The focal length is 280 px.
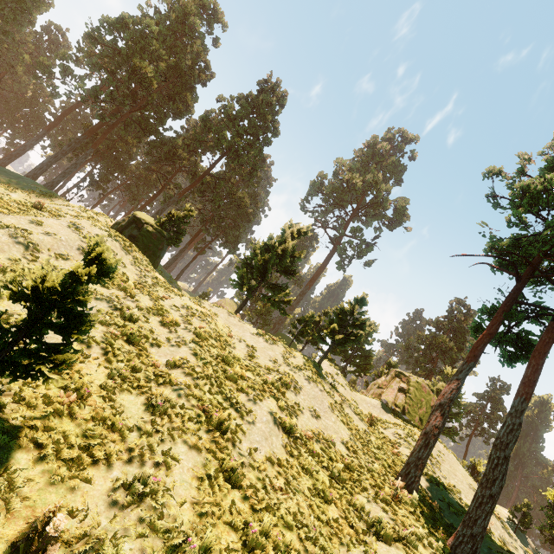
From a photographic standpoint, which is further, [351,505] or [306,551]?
[351,505]

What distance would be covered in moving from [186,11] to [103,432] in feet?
181

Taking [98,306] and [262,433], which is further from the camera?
[98,306]

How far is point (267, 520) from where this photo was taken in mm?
6273

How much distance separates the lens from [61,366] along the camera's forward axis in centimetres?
446

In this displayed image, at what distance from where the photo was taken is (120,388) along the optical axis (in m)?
7.45

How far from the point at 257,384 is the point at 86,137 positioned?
151 feet

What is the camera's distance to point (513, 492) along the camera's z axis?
212 ft

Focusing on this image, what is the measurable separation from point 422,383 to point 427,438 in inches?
548

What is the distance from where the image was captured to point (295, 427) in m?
10.8

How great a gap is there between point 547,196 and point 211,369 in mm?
16305

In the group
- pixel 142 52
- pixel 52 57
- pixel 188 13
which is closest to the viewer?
pixel 142 52

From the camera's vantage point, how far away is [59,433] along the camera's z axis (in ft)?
17.7

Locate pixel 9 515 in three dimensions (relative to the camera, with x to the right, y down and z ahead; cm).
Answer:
(-381, 339, 394)

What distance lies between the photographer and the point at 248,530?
5496mm

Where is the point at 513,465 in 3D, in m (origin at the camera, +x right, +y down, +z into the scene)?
(58.33, 46.39, 68.25)

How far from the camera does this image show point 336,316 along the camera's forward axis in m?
20.1

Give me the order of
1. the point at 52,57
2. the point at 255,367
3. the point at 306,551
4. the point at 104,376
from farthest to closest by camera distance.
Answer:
1. the point at 52,57
2. the point at 255,367
3. the point at 104,376
4. the point at 306,551

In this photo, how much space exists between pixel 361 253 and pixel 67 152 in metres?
48.1

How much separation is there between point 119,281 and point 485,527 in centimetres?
1759

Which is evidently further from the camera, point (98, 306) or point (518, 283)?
point (518, 283)

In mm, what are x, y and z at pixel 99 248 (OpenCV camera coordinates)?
(-3145, -500, 4922)

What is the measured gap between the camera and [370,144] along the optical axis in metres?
59.8
